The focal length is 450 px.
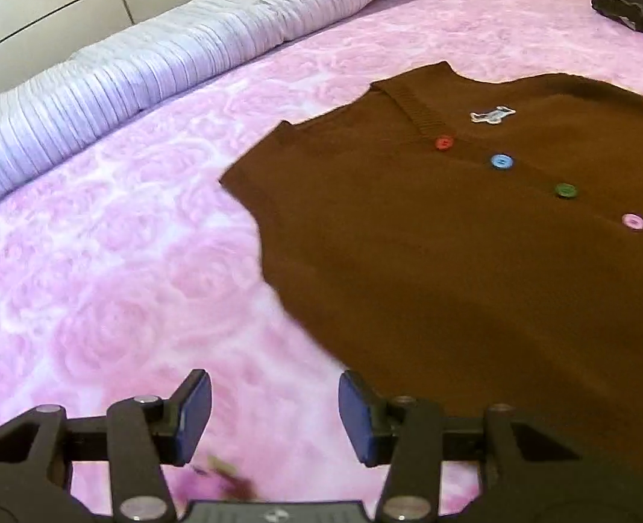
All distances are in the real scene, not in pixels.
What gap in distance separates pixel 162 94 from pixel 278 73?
0.195 metres

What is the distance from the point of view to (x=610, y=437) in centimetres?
17.2

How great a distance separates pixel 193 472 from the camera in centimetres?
22.0

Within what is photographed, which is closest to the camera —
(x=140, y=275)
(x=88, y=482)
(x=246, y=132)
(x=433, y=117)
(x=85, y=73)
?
(x=88, y=482)

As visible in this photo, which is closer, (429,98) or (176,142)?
(429,98)

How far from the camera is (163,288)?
35.0cm

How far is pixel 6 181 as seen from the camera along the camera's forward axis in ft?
1.857

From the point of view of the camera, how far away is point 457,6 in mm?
828

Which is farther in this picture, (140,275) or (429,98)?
(429,98)

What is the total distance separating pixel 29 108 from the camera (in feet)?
1.906

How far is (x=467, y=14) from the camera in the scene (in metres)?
0.777

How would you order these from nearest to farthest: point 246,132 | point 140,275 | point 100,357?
point 100,357 → point 140,275 → point 246,132

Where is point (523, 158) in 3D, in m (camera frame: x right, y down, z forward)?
(0.174, -0.087, 0.351)

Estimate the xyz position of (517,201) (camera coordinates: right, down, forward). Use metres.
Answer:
(0.146, -0.044, 0.309)

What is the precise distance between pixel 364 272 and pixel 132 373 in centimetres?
17.2

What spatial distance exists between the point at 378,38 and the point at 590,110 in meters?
0.449

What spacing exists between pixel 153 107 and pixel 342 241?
52.3 centimetres

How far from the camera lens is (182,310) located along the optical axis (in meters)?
0.324

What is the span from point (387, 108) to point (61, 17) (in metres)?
1.665

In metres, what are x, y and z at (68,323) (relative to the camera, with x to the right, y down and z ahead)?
(-0.216, 0.052, 0.341)

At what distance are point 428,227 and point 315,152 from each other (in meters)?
0.173

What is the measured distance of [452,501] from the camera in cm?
17.1

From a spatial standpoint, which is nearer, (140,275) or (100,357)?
(100,357)
